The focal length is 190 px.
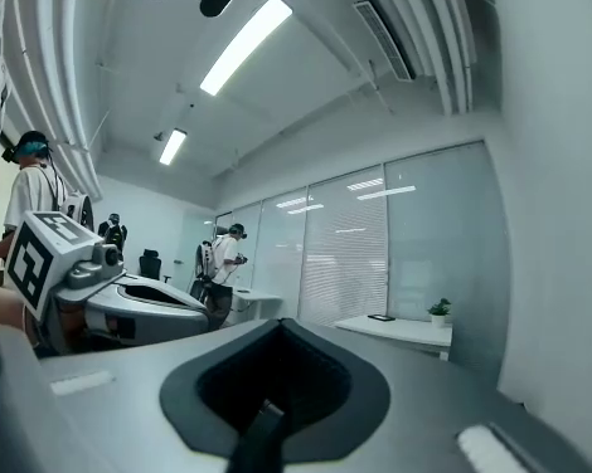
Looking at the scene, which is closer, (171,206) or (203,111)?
(203,111)

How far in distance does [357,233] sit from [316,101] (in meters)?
2.080

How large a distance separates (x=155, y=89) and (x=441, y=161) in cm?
409.1

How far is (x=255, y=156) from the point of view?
14.284 feet

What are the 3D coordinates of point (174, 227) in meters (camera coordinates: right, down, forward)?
(-3.131, -0.225, 4.377)

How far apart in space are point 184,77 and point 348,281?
3492 mm

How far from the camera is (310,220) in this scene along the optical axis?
2806 millimetres

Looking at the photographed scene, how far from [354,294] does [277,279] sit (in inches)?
52.10

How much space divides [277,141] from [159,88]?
2.455 meters

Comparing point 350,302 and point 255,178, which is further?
point 255,178

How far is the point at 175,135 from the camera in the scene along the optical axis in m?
2.474

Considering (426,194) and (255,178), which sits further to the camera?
(255,178)

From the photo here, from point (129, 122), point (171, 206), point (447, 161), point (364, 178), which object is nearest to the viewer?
point (447, 161)

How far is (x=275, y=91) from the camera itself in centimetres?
238.9

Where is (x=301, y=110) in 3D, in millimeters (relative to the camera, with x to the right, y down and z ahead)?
(113, -2039, 2725)

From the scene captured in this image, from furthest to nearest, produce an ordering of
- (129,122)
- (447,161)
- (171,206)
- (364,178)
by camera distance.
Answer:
(171,206) > (129,122) > (364,178) > (447,161)

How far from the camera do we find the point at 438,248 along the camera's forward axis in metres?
1.601

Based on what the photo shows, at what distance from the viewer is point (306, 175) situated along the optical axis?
302.5 centimetres

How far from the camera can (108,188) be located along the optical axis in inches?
126.21

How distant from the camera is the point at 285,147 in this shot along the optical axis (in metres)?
3.588

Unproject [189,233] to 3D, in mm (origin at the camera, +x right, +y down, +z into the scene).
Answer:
(-2840, -68, 4661)

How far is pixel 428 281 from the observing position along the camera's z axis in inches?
63.45

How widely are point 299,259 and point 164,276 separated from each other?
3.513 m
